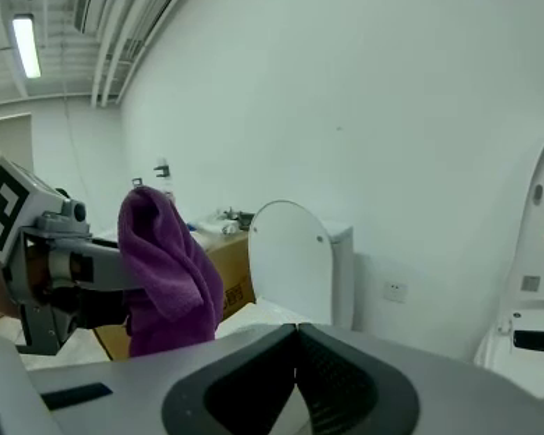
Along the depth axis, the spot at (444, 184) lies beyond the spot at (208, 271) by twenty-nine centimetres.
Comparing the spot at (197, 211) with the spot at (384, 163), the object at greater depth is the spot at (197, 211).
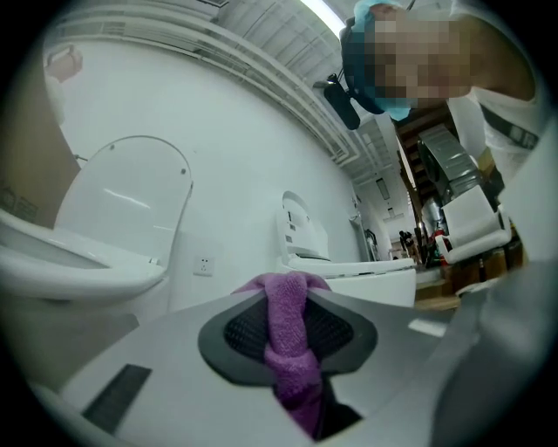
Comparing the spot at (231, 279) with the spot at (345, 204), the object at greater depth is the spot at (345, 204).
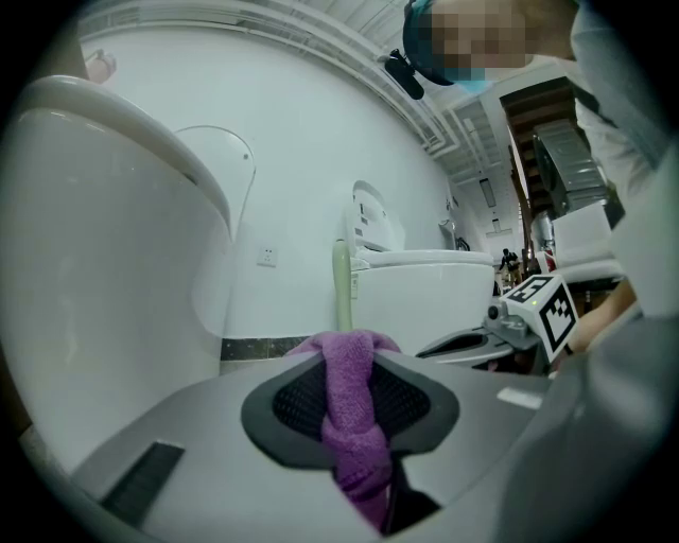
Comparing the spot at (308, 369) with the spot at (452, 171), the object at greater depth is the spot at (452, 171).
